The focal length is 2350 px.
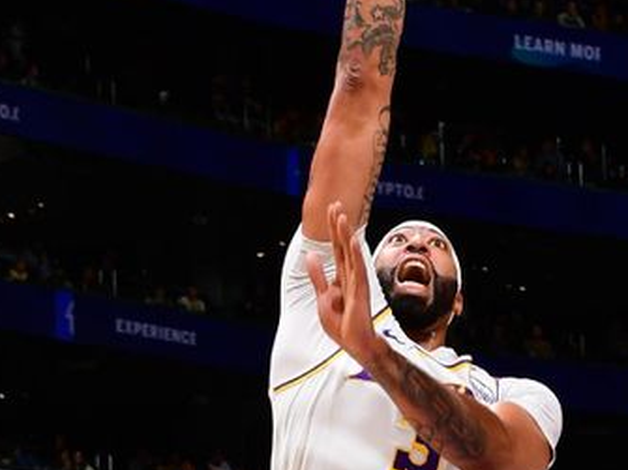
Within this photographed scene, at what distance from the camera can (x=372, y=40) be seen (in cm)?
623

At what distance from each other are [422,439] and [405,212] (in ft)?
102

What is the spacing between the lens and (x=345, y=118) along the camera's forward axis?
6.11m

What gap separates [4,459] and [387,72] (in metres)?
26.6

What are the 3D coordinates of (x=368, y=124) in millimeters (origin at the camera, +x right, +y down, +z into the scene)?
(141, -287, 6118)

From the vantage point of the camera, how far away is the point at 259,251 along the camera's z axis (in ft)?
125

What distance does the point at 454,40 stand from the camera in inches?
1478

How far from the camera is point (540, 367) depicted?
120ft

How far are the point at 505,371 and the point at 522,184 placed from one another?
9.94 feet

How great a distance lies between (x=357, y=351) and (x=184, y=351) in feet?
96.4

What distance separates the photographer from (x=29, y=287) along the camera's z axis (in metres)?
32.8

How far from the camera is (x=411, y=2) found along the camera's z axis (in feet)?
123

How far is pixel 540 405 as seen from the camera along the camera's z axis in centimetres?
570

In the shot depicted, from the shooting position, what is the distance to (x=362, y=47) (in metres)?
6.22

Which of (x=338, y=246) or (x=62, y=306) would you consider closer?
(x=338, y=246)

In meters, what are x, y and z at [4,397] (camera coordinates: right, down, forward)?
(-4.69, 2.47, 35.66)

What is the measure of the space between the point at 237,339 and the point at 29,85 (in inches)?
190

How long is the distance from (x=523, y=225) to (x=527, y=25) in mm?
3363

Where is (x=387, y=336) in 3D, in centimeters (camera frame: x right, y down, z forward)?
(18, 24, 563)

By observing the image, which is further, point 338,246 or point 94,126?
point 94,126
